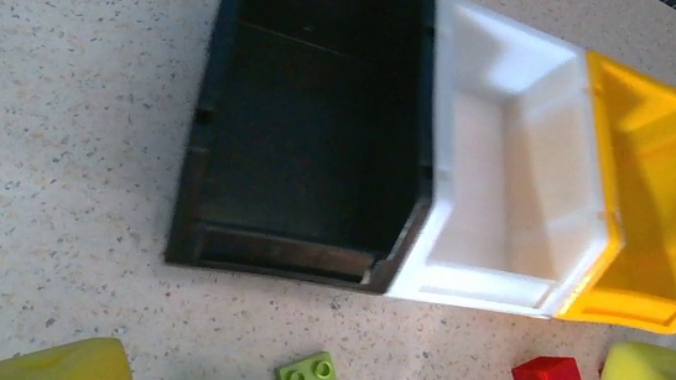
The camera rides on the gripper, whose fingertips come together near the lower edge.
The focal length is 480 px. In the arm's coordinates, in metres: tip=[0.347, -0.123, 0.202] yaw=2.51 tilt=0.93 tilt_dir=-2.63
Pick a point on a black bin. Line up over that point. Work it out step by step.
Black bin: pixel (310, 140)
Going straight down, the gripper lands at: (189, 359)
Offset right in the picture ≈ 0.058 m
Offset up in the picture ≈ 0.136 m
Picture right, in the arm's axes = (cos(yaw), sin(yaw)) = (cos(2.51), sin(2.51)) = (-0.807, 0.590)
Picture up, in the arm's axes = (-sin(yaw), cos(yaw)) = (-0.590, -0.807)
Move = offset right × picture right + offset up × picture up = 0.058 × (-0.807, 0.590) + 0.136 × (-0.590, -0.807) = (-0.127, -0.076) m
Goal = tip + move = (0.347, -0.123) + (-0.127, -0.076) = (0.220, -0.199) m
Distance to move = √((-0.127)² + (-0.076)²) = 0.148 m
Already lined up (within 0.02 m)? 0.148 ≥ 0.02, so no
